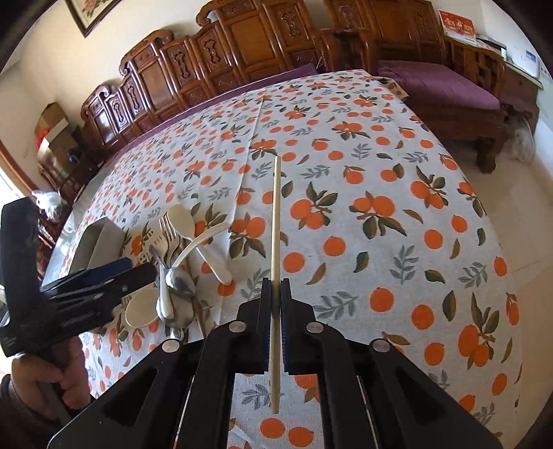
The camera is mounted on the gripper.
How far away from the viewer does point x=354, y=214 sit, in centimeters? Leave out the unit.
20.7
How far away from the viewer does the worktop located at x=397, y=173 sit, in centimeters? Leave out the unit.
21.7
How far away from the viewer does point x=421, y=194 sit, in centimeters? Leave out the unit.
19.2
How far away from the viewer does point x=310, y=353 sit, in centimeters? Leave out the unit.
6.8
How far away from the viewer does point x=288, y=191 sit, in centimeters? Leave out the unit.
25.4
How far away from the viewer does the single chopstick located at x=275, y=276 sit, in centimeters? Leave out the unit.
12.2
